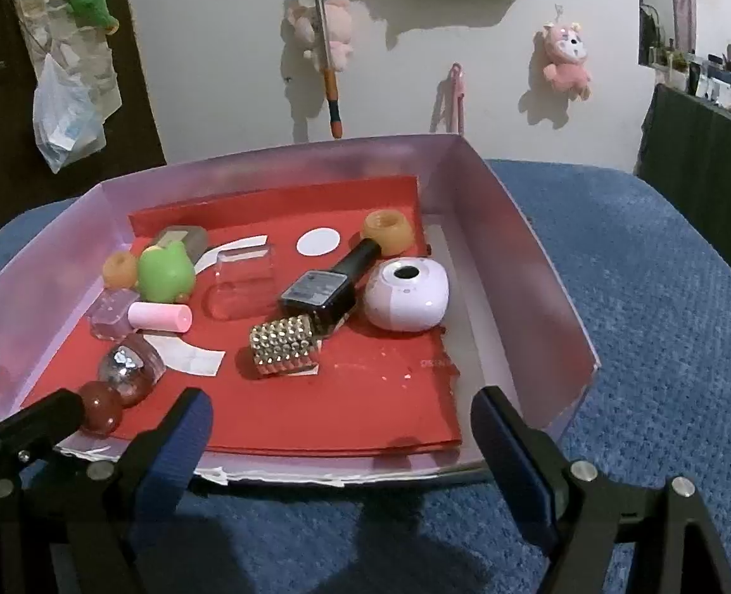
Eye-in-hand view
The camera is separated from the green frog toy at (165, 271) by 0.224 m.
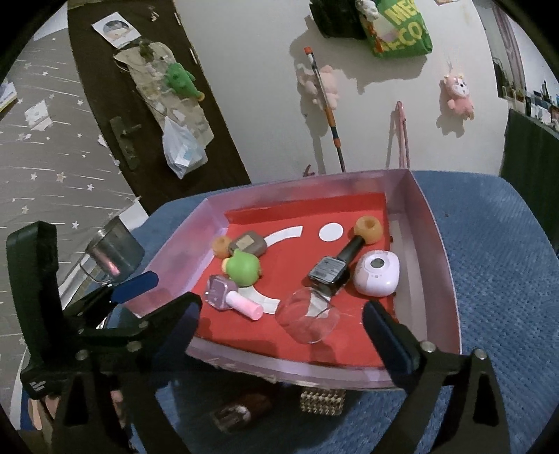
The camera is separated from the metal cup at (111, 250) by 0.351 m.
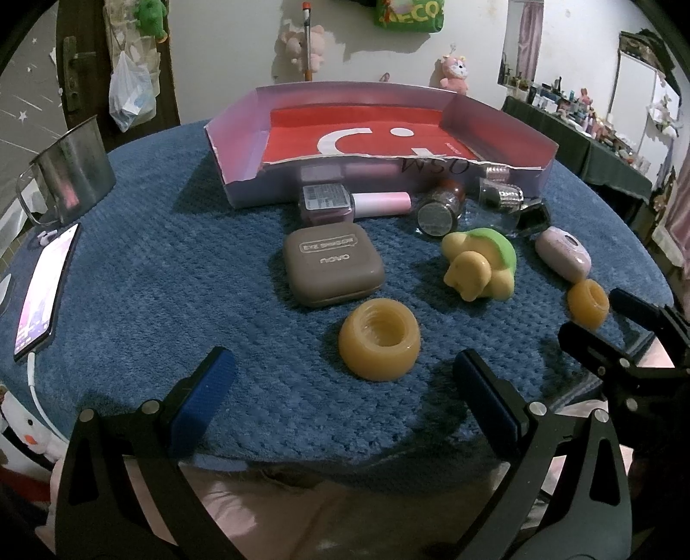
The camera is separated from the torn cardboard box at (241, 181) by 0.164 m.
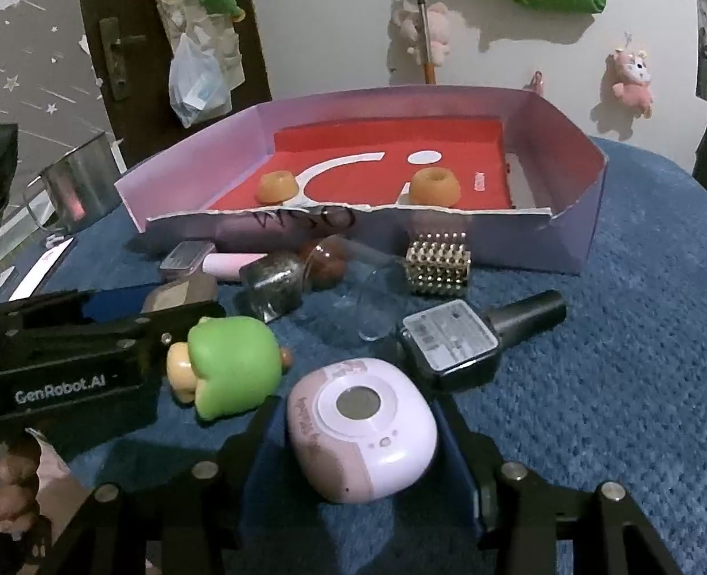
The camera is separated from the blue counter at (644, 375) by 0.112 m.
